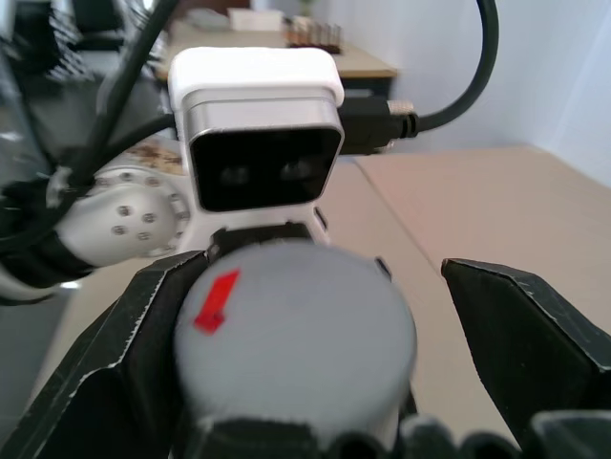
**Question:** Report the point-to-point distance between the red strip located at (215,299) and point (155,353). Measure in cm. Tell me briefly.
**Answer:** About 1.8 cm, straight-line.

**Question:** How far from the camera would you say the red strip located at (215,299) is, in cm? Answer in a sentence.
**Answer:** That's 7.9 cm.

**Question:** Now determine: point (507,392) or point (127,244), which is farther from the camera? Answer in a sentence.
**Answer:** My answer is point (127,244).

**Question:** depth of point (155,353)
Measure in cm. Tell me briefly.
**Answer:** Close to 6.4 cm.

